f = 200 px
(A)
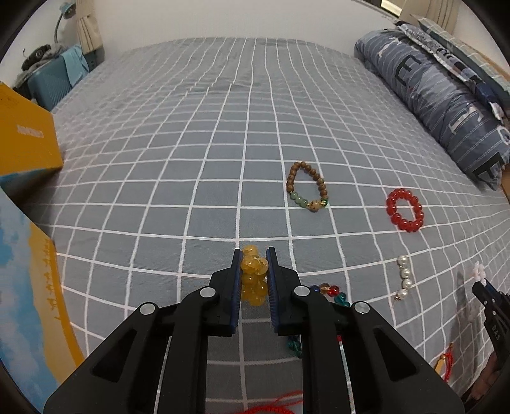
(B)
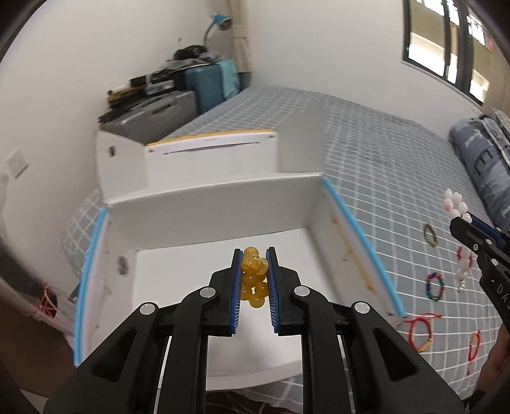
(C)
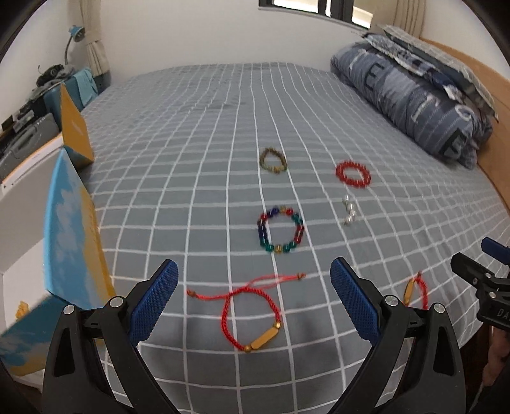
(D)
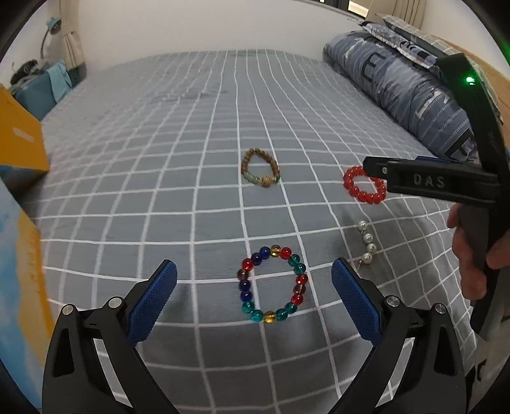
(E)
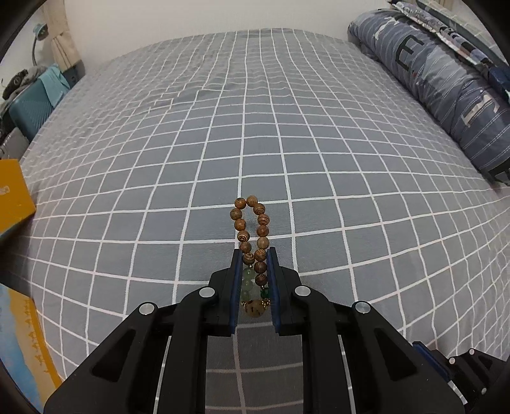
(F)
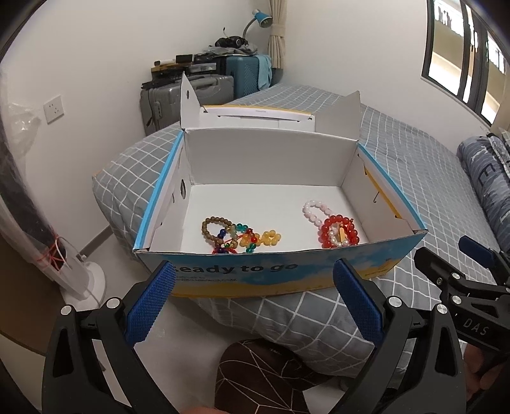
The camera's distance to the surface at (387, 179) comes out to 26.4cm.
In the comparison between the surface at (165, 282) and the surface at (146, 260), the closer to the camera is the surface at (165, 282).
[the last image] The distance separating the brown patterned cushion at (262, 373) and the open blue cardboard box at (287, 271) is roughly 27.6cm.
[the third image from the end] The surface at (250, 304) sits 14.0cm from the camera.
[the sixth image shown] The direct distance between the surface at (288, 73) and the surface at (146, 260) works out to 150.4cm.
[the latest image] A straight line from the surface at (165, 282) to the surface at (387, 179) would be 32.8cm long.
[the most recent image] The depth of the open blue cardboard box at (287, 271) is 18.4cm.
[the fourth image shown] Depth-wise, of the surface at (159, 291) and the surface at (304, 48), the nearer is the surface at (159, 291).
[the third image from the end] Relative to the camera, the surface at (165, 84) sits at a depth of 53.1cm.
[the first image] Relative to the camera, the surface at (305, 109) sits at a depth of 37.0cm.
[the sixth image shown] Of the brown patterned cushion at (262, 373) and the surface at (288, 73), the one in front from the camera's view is the brown patterned cushion at (262, 373).
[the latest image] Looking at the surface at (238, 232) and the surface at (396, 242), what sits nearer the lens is the surface at (396, 242).
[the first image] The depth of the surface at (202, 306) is 6.5cm.
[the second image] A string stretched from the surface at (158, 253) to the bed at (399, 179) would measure 71.2cm.
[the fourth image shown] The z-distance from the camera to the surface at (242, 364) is 11.1cm.
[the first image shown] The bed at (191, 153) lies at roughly 25.0cm from the camera.
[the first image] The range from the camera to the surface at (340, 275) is 16.3cm.
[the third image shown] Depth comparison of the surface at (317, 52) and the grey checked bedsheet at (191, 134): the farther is the surface at (317, 52).
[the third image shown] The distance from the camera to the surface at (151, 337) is 14.6cm.
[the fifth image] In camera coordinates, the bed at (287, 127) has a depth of 27.4cm.
